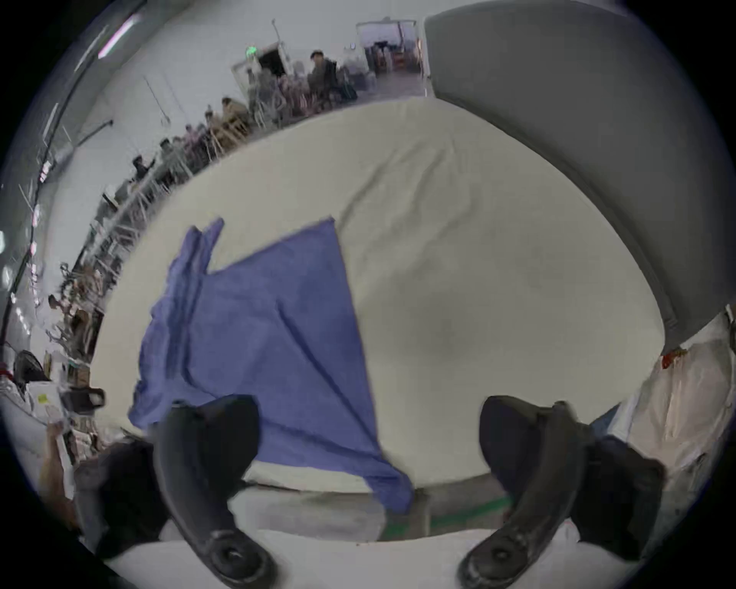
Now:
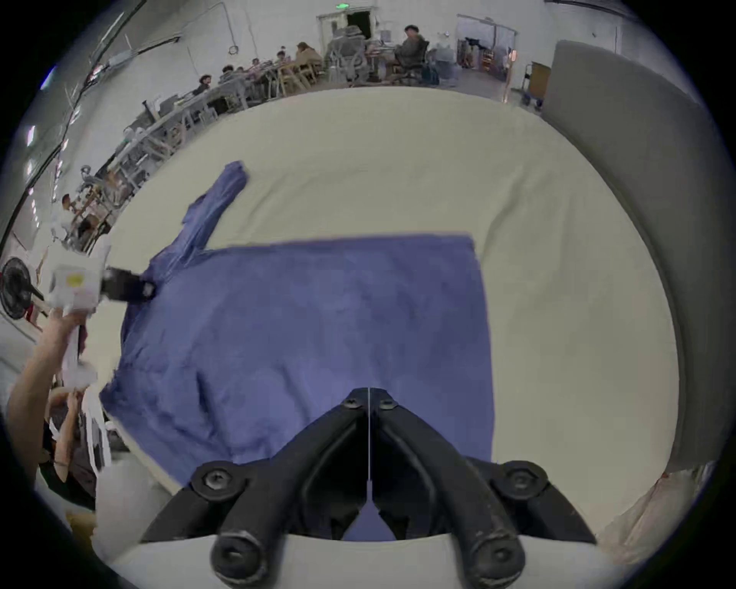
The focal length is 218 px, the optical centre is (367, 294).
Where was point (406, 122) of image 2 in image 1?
[305, 155]
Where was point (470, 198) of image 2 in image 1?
[339, 193]
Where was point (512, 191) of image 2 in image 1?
[375, 172]
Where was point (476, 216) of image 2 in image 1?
[341, 202]
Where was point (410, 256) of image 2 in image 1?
[297, 243]
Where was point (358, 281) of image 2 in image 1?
[270, 267]
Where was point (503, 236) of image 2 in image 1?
[360, 206]
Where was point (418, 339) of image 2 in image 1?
[302, 284]
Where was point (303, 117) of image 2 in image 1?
[235, 176]
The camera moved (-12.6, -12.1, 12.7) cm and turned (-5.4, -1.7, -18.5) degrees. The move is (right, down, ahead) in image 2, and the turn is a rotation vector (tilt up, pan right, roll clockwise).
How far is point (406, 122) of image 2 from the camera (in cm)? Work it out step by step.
Same point in image 1: (305, 155)
Lens distortion: too large to triangulate
Depth ≈ 44.9 cm
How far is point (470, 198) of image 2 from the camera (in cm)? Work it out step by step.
Same point in image 1: (339, 193)
Lens distortion: too large to triangulate
Depth ≈ 28.8 cm
